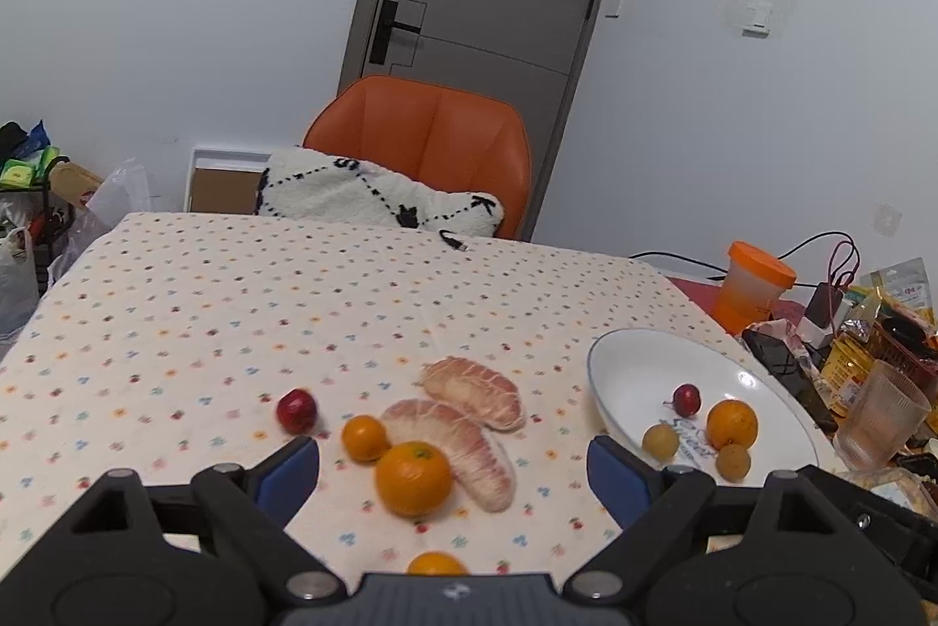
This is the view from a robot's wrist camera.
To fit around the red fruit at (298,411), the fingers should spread 2.4 cm.
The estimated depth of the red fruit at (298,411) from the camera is 25.6 cm.
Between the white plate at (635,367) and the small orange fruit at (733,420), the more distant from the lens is the white plate.
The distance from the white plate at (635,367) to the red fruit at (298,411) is 26.8 cm.
